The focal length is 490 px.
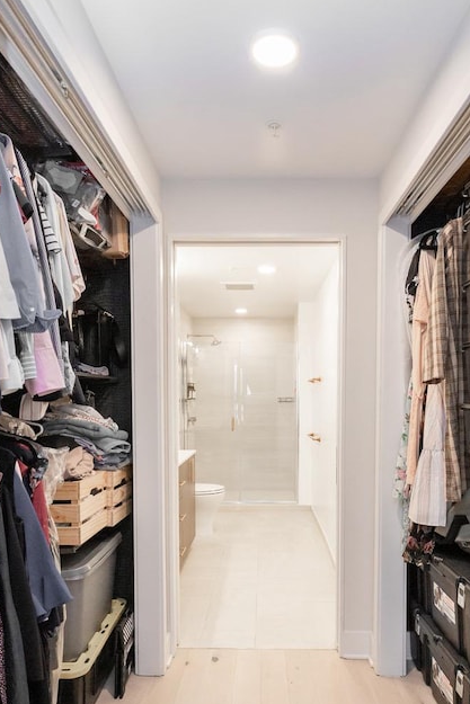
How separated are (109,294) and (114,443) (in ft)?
2.52

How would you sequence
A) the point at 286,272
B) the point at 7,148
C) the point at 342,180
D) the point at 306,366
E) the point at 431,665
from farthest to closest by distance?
the point at 306,366 → the point at 286,272 → the point at 342,180 → the point at 431,665 → the point at 7,148

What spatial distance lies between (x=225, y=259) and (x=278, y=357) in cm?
231

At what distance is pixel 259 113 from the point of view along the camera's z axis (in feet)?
6.35

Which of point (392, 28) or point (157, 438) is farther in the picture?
point (157, 438)

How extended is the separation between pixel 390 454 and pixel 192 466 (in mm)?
2286

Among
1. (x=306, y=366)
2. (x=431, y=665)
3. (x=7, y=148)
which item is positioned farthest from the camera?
(x=306, y=366)

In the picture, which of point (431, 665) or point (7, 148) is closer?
point (7, 148)

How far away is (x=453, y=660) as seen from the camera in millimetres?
1648

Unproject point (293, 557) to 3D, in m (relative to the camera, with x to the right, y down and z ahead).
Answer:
(0.47, 1.66, 3.73)

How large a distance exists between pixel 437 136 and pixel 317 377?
11.3 ft

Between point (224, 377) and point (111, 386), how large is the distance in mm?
3694

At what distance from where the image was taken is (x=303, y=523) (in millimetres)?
4756

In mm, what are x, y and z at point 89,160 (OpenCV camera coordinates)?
(-477, -624, 1775)

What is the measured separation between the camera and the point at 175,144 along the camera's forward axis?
7.23ft

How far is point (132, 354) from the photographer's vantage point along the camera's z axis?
2334 millimetres

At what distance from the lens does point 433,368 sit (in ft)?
6.21

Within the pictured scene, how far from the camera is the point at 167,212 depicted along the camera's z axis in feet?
8.21

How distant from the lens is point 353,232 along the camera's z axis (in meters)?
2.45

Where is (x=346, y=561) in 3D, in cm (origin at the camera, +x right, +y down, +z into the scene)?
(56, 105, 230)

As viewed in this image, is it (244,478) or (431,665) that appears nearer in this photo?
(431,665)

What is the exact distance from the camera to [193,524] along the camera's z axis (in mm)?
3988

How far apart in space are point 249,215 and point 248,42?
0.93 m
